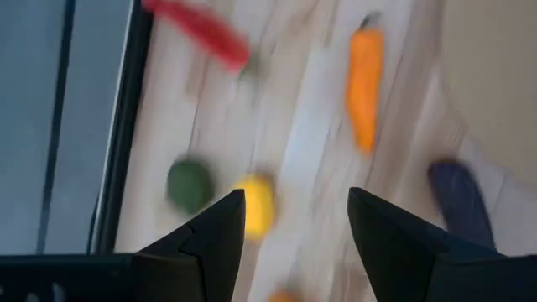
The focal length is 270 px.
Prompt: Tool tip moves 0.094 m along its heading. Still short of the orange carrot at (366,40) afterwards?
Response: Yes

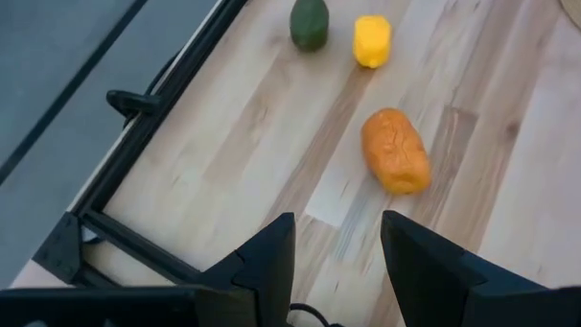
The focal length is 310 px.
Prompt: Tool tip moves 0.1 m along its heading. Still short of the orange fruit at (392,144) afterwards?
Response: Yes

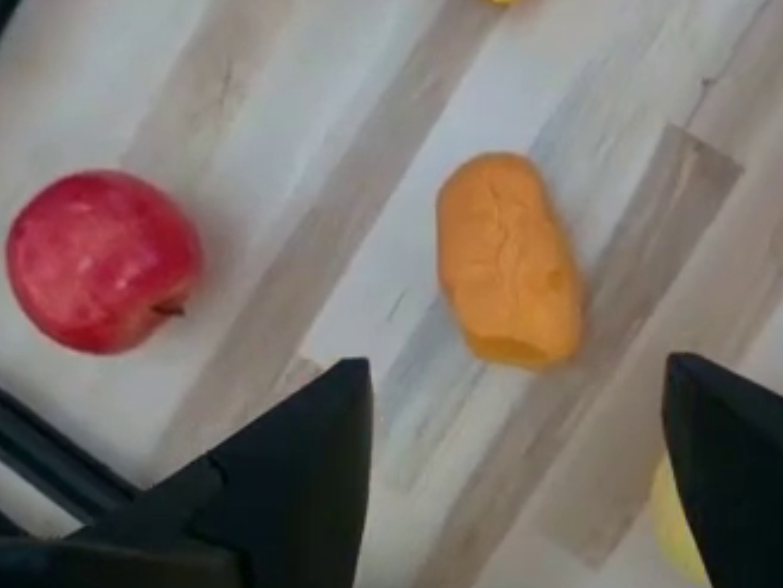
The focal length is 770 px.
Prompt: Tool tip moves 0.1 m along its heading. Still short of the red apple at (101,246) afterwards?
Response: Yes

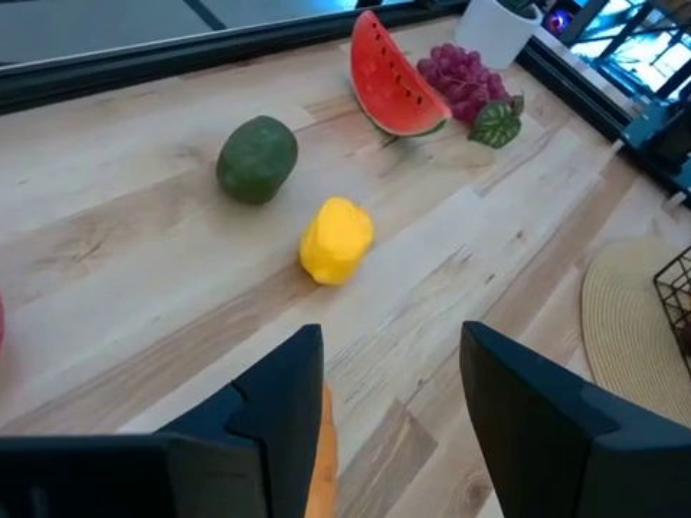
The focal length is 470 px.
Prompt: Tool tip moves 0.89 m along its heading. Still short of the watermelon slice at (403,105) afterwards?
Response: No

